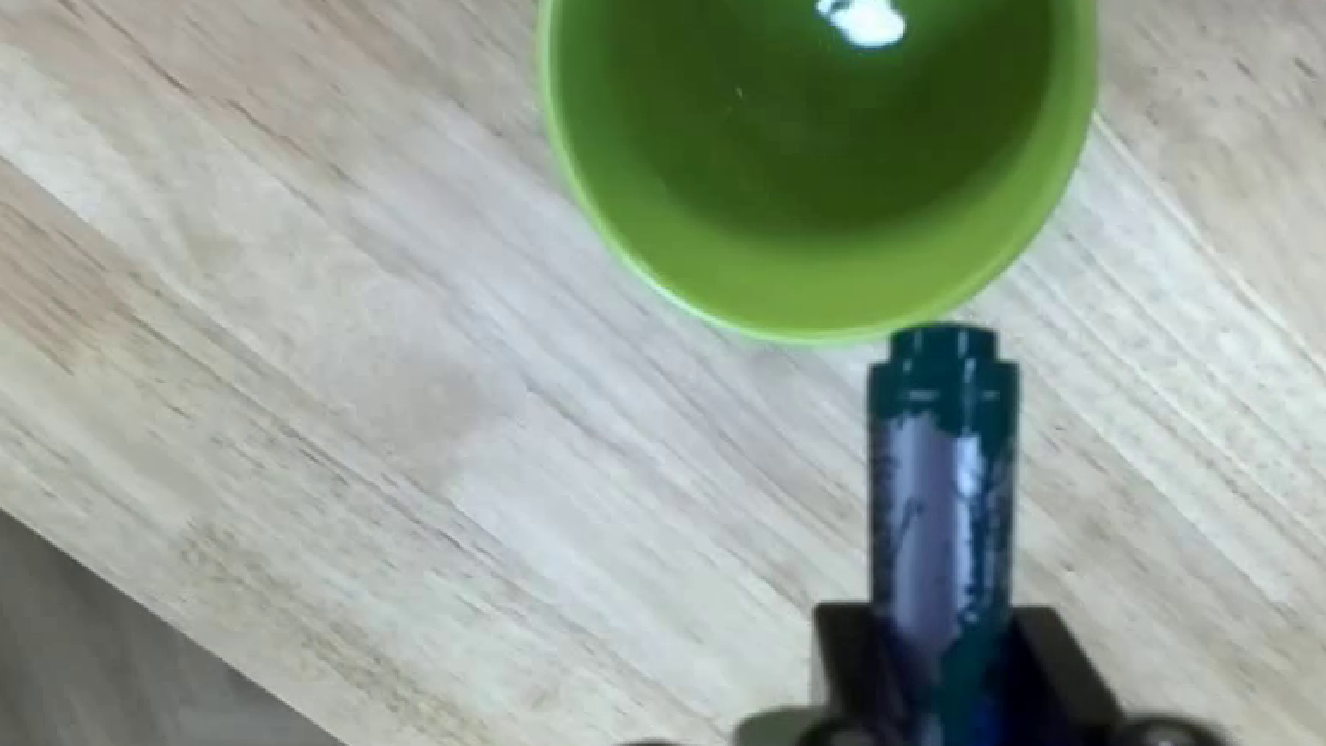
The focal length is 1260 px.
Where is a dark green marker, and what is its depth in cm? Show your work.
Position in the image: (943, 382)
Edges: (871, 601), (1009, 601)
Size in pixels = 1009 - 871 = 138 px
Actual size: about 1.7 cm
Depth = focal length * actual size / size in pixels = 1260 * 1.7 / 138 = 15.5 cm
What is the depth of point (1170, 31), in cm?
26.4
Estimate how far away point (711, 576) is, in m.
0.374
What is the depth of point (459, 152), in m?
0.310
